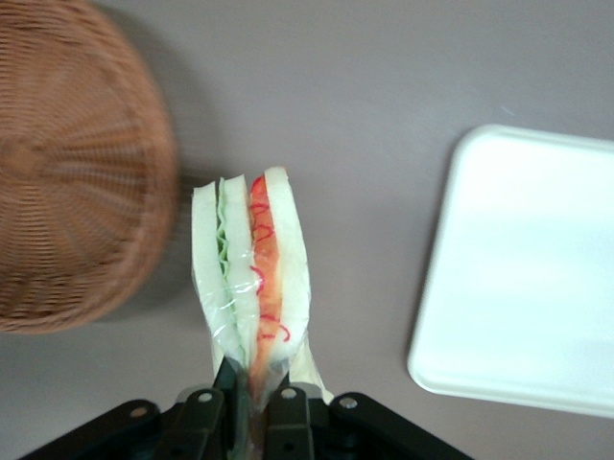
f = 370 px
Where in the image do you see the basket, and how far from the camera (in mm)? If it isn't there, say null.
(x=67, y=172), 331 mm
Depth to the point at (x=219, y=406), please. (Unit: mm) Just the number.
109
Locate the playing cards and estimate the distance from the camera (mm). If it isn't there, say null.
null
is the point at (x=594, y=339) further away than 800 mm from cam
No.
